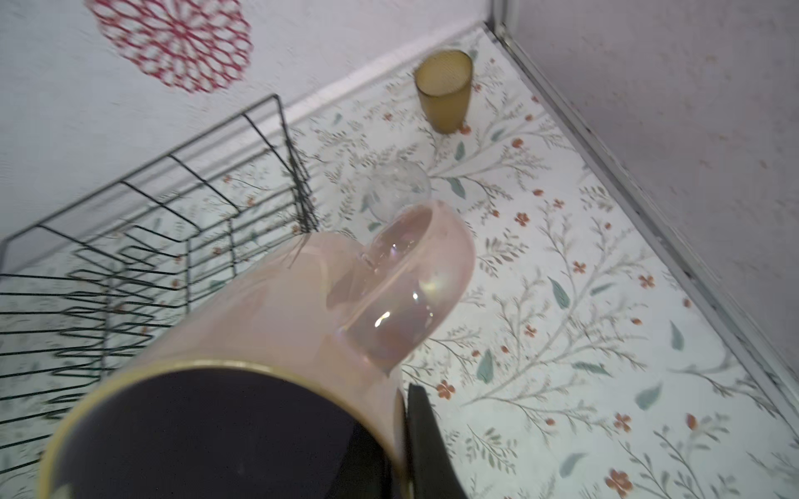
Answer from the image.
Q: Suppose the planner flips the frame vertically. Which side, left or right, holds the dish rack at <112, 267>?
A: Left.
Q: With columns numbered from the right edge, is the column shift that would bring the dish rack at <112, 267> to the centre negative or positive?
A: Negative.
